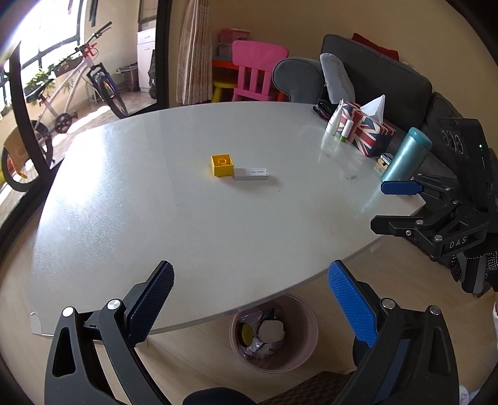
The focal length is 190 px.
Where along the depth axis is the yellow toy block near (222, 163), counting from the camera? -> 299mm
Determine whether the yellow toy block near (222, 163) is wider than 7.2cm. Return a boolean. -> false
